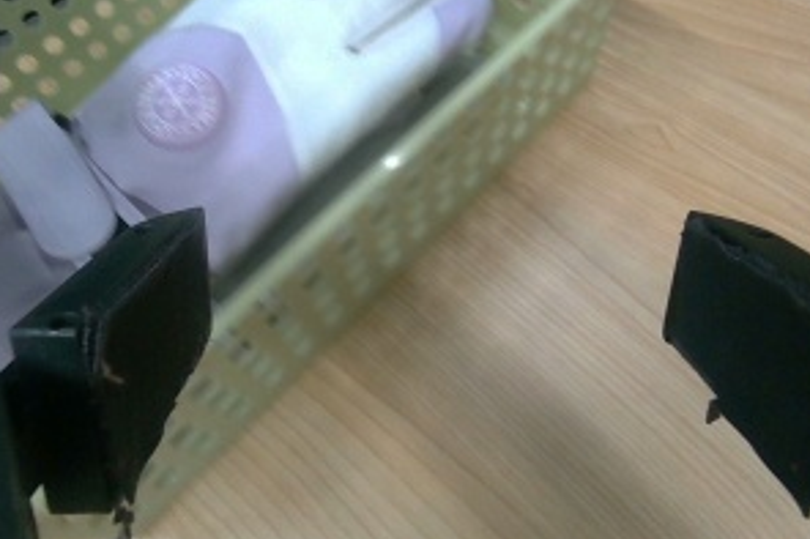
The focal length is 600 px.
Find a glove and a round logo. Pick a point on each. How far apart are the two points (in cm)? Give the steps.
Glove: pixel (266, 42), depth ≈ 20.8 cm
Round logo: pixel (168, 105), depth ≈ 19.9 cm
Difference across the image ≈ 3.9 cm
Depth difference = 20.8 - 19.9 = 0.9 cm
Total distance = √(difference across the image² + depth difference²) = √(3.9² + 0.9²) = 4.0 cm
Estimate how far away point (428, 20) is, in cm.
21.1
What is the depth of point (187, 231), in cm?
8.4
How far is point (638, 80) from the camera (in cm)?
26.9
